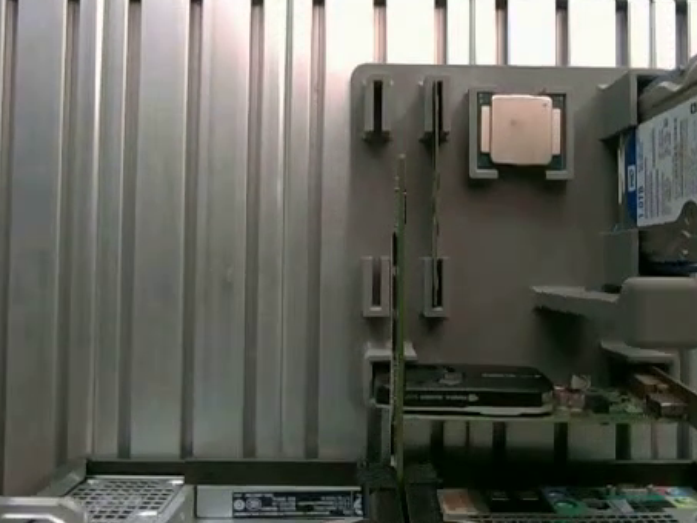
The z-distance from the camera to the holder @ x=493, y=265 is 14.9 inches.
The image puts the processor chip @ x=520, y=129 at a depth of 14.4 inches.
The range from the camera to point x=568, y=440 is 15.0 inches.
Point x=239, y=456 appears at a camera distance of 15.1 inches.
